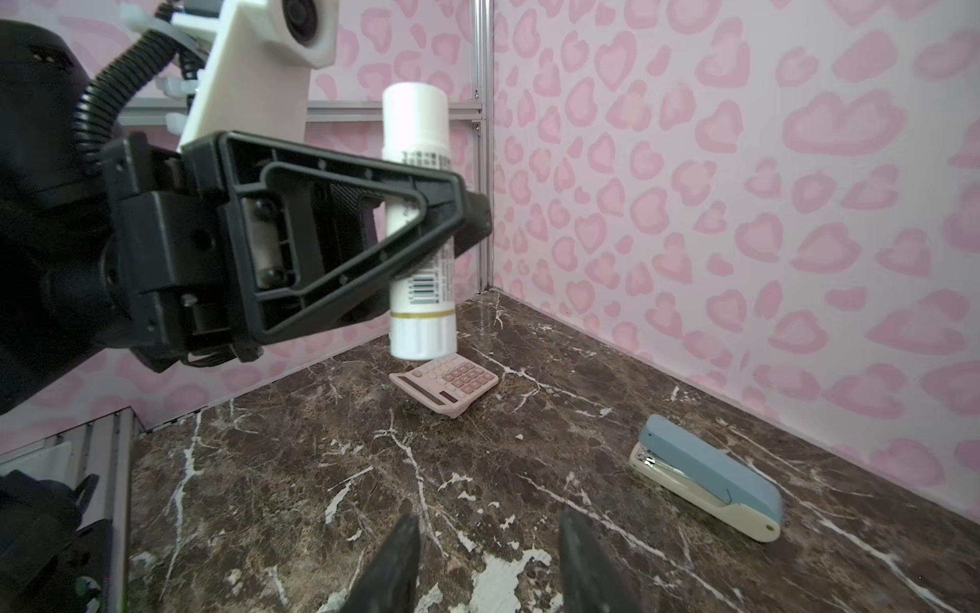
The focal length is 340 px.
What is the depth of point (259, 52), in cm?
13.6
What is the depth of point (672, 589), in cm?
32.7
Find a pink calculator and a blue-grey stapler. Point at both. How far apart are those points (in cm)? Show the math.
Pink calculator: at (447, 381), depth ≈ 55.2 cm
Blue-grey stapler: at (671, 456), depth ≈ 39.9 cm
Difference across the image ≈ 28.3 cm
Depth difference = 55.2 − 39.9 = 15.3 cm
Distance = √(difference across the image² + depth difference²) = √(28.3² + 15.3²) = 32.2 cm
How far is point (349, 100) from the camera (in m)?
0.59
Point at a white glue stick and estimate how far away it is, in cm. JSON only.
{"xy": [413, 103], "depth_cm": 11.6}
